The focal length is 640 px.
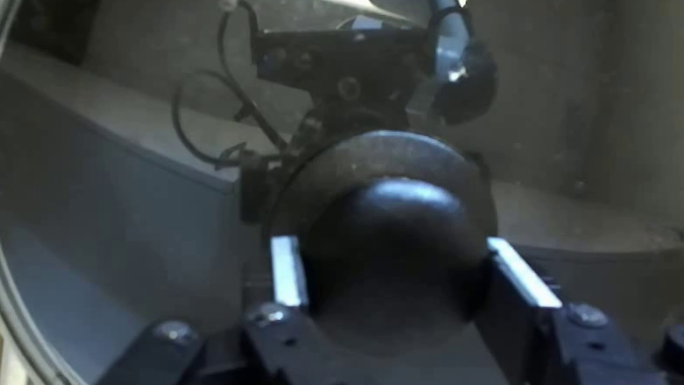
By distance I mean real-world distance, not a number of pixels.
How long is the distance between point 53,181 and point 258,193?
0.07 meters

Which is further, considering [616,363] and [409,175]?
[409,175]

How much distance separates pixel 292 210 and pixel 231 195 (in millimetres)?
43

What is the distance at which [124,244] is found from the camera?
0.20 meters

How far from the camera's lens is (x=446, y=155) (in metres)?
0.17

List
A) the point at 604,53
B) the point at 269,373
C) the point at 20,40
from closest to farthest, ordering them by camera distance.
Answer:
1. the point at 269,373
2. the point at 20,40
3. the point at 604,53

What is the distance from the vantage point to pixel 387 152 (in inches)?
6.40

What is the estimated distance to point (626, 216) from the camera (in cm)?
21.6

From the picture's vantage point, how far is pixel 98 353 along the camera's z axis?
0.21m

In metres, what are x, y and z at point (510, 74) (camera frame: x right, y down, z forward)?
(0.050, -0.036, 0.203)

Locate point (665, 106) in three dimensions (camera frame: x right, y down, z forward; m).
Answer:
(0.098, -0.026, 0.211)

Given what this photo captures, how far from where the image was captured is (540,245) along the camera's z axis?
0.21m

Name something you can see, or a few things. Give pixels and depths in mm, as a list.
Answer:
- lid (626, 110): 212 mm

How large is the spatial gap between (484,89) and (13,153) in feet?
0.48

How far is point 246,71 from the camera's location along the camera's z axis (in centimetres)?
19.1

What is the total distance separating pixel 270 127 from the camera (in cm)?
19.6

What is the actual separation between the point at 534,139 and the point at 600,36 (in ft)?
0.12

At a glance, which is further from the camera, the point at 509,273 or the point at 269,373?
the point at 509,273
